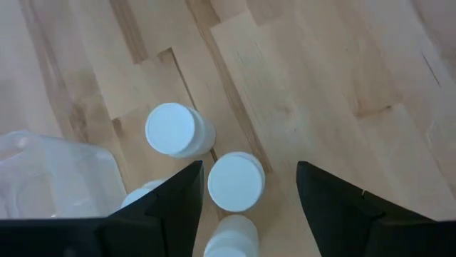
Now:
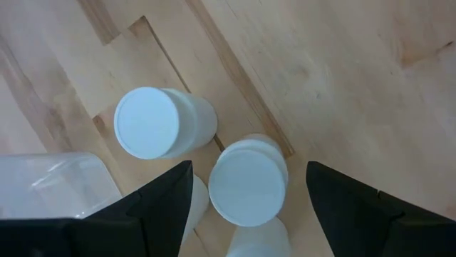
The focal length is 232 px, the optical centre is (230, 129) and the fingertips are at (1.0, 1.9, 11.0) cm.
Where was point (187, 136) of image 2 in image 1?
[196, 142]
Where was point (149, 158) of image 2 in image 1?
[168, 153]
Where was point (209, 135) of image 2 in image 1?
[208, 147]
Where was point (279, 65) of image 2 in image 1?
[269, 102]
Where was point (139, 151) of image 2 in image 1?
[160, 147]
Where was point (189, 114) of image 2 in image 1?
[200, 127]
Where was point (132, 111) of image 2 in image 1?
[162, 118]
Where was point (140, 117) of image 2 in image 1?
[166, 123]
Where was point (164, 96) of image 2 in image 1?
[187, 111]
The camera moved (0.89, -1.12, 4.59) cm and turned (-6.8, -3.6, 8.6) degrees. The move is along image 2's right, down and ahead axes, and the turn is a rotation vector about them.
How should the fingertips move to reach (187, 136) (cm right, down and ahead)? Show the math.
In image 1: (196, 142)
Lens distortion: small
With the camera's turn undone = (196, 142) rotated by (6.8, 3.6, -8.6) degrees = (211, 118)
Shift in x = 211 - 187 = 24 px
Pixels from centre = 211 - 230 = -19 px
Depth = (focal length * move right - pixels from centre * move ahead) / shift = (232 * 0.89 - (-19) * 4.59) / 24 = (206.48 - (-87.21)) / 24 = 293.69 / 24 = 12.2 cm
Right of the camera = (x - centre x) * depth / focal length = (187 - 230) * 12.2 / 232 = -2.3 cm
Down from the camera = (y - centre y) * depth / focal length = (136 - 129) * 12.2 / 232 = 0.4 cm
Offset = (right, down, depth) - fingertips = (-2.3, 0.4, 12.2) - (1.0, 1.9, 11.0) = (-3.3, -1.5, 1.2) cm
If I closed now, would that point be between the fingertips? no
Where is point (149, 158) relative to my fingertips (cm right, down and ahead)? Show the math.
In image 1: (168, 153)
Lens distortion: small
With the camera's turn undone = (168, 153) rotated by (6.8, 3.6, -8.6) degrees = (186, 133)
Shift in x = 186 - 149 = 37 px
Pixels from centre = 186 - 230 = -44 px
Depth = (focal length * move right - pixels from centre * move ahead) / shift = (232 * 0.89 - (-44) * 4.59) / 37 = (206.48 - (-201.96)) / 37 = 408.44 / 37 = 11.0 cm
Right of the camera = (x - centre x) * depth / focal length = (149 - 230) * 11.0 / 232 = -3.8 cm
Down from the camera = (y - centre y) * depth / focal length = (158 - 129) * 11.0 / 232 = 1.4 cm
Offset = (right, down, depth) - fingertips = (-3.8, 1.4, 11.0) - (1.0, 1.9, 11.0) = (-4.8, -0.5, 0.0) cm
If I closed now, would that point be between the fingertips? maybe
